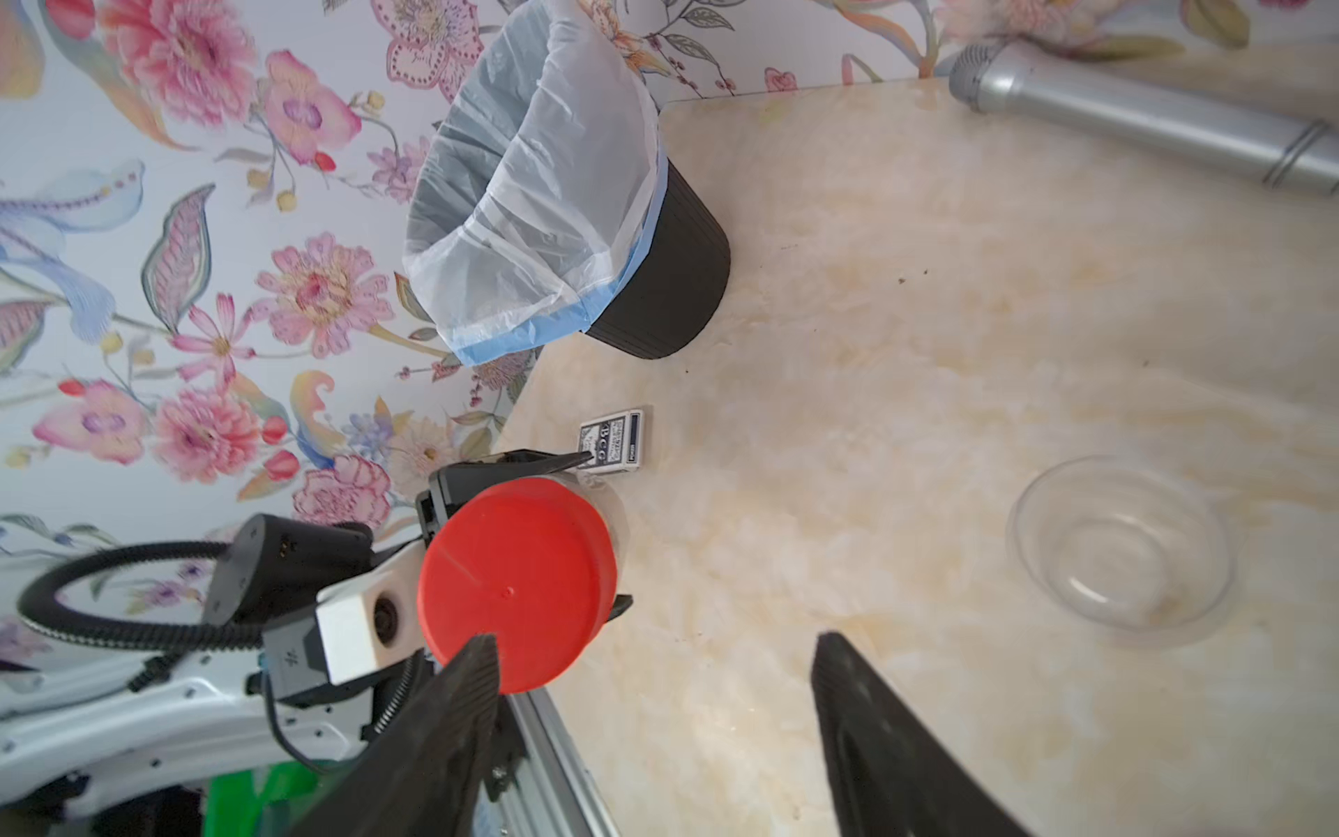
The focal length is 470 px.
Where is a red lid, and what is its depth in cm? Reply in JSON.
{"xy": [518, 577], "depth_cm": 17.0}
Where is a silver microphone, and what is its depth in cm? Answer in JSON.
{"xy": [1137, 117], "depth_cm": 29.9}
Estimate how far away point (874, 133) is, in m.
0.461
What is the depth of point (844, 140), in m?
0.481
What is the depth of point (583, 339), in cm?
69.6
